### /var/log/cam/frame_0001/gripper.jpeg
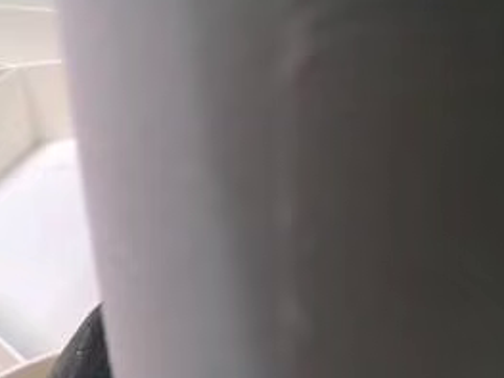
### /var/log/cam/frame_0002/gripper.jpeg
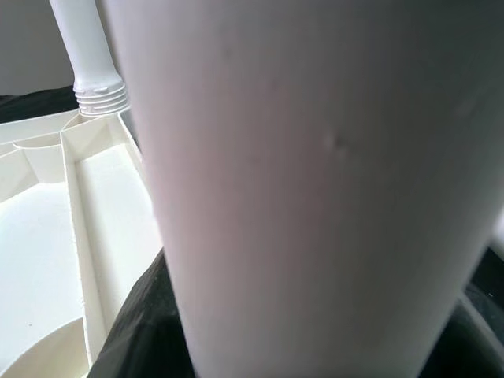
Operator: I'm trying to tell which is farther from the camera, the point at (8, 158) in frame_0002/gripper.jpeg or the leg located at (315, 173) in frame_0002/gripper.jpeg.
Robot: The point at (8, 158) in frame_0002/gripper.jpeg
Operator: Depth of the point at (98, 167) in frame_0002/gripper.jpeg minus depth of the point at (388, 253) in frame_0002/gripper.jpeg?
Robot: 229 mm
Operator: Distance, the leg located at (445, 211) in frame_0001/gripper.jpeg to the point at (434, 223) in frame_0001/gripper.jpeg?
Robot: 1 mm
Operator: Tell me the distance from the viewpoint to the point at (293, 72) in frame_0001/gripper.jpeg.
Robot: 45 mm
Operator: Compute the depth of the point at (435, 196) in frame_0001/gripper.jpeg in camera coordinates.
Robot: 47 mm
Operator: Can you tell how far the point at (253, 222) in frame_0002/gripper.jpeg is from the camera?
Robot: 49 mm
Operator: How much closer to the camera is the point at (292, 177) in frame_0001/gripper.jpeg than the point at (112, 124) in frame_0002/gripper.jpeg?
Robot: 258 mm
